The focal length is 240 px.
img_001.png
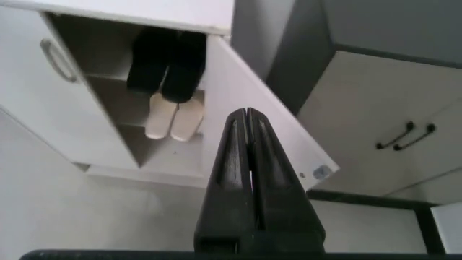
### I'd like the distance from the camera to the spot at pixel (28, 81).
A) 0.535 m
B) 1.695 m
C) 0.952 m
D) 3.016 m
A) 0.535 m

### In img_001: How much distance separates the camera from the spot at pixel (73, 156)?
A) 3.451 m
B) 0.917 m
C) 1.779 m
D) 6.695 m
B) 0.917 m

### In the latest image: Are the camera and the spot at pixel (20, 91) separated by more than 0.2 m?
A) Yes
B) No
A) Yes

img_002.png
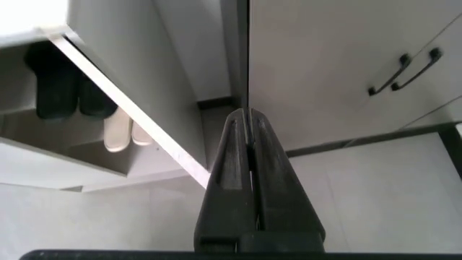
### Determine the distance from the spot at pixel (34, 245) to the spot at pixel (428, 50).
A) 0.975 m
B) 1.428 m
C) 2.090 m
B) 1.428 m

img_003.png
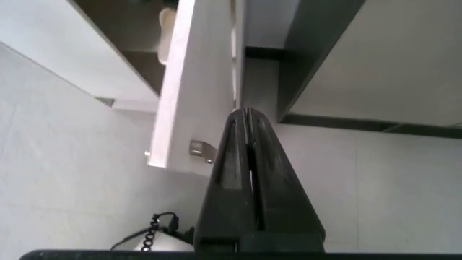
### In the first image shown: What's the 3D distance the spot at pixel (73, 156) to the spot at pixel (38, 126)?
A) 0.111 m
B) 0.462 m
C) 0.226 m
C) 0.226 m

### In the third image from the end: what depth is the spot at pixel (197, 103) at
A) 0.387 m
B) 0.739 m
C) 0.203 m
B) 0.739 m

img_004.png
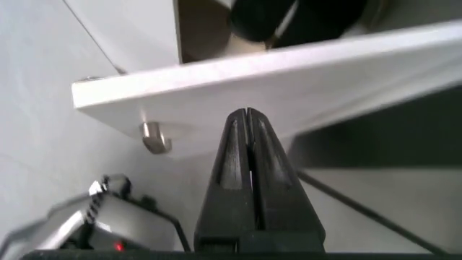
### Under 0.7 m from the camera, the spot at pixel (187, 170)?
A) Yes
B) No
B) No

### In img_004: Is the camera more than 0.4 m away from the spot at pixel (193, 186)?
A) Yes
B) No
A) Yes

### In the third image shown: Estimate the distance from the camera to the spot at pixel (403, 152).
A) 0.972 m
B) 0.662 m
A) 0.972 m

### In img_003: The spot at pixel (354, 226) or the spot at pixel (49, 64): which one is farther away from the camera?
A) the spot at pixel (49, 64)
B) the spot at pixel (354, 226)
B) the spot at pixel (354, 226)

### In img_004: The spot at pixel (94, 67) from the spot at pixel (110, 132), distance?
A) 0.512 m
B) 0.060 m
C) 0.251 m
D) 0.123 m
C) 0.251 m

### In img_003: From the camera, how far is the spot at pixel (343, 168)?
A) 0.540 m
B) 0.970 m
B) 0.970 m

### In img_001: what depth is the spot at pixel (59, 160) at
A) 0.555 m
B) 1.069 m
B) 1.069 m

